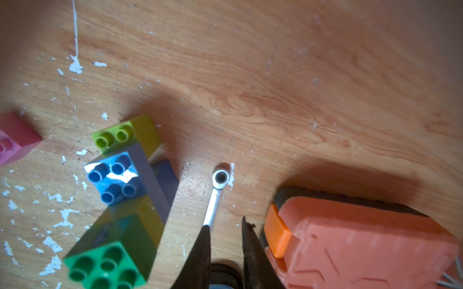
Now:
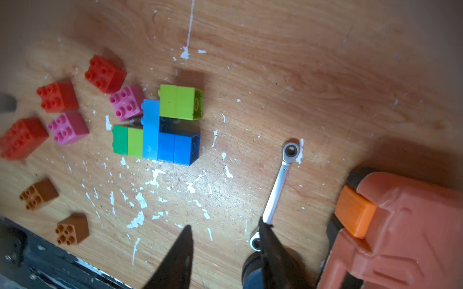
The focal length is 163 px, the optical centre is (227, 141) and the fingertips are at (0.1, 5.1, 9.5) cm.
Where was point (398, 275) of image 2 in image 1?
[306, 283]
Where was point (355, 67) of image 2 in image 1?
[279, 91]
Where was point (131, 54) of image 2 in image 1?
out of view
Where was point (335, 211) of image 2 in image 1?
[264, 226]
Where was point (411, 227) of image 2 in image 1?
[317, 248]
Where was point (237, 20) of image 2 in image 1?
[143, 26]
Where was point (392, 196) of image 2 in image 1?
[302, 227]
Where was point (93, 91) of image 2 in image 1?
out of view
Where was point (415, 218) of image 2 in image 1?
[319, 241]
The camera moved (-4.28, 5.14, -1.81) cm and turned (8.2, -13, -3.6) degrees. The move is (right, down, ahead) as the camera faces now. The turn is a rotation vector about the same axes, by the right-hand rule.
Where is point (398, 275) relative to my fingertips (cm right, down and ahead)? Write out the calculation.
Match in image 1: (306, 283)
Lens distortion: small
Corrected for the turn = (306, 283) rotated by (-8.2, 13, 3.6) degrees = (365, 369)
Disparity in y = 369 - 275 = 94 px
Pixels from centre = 369 - 141 = 228 px
Depth = (focal length * move down - pixels from centre * move ahead) / disparity = (163 * 5.14 - 228 * (-1.81)) / 94 = (837.82 - (-412.68)) / 94 = 1250.5 / 94 = 13.3 cm
Right of the camera ≈ 14.0 cm
Down from the camera ≈ 10.2 cm
From the fingertips = (right, down, depth) - fingertips = (14.0, 10.2, 13.3) - (0.1, 5.1, 9.5) = (13.9, 5.1, 3.8) cm
Is that point where the fingertips would close? no
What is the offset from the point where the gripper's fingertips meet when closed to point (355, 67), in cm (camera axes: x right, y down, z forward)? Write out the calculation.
Match in image 1: (279, 91)
Lens distortion: small
Corrected for the turn = (279, 91) rotated by (-8.2, 13, 3.6) degrees = (324, 117)
Disparity in y = 117 - 67 = 50 px
Pixels from centre = 117 - 141 = -24 px
Depth = (focal length * move down - pixels from centre * move ahead) / disparity = (163 * 5.14 - (-24) * (-1.81)) / 50 = (837.82 - 43.44) / 50 = 794.38 / 50 = 15.9 cm
Right of the camera ≈ 12.6 cm
Down from the camera ≈ -6.8 cm
From the fingertips = (right, down, depth) - fingertips = (12.6, -6.8, 15.9) - (0.1, 5.1, 9.5) = (12.5, -11.9, 6.4) cm
Is that point where the fingertips would close? no
